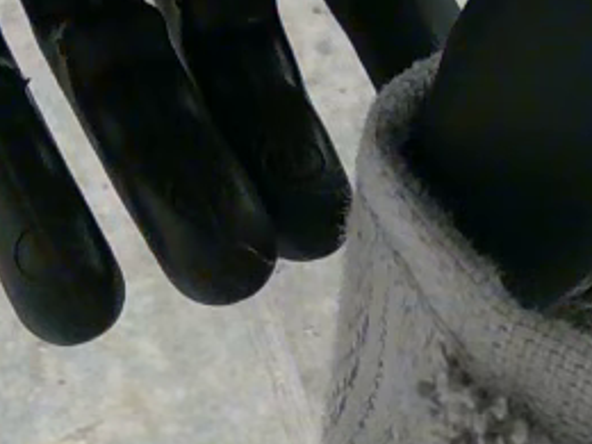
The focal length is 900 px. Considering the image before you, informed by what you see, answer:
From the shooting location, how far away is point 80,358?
626 millimetres

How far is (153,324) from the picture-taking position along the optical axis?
0.64m

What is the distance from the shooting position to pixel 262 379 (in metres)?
0.67

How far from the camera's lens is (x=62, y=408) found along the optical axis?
24.40 inches

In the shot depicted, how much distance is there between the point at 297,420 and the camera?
68.0 cm

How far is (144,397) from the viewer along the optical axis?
640mm

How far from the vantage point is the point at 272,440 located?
0.67 metres

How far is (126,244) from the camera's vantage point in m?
0.64
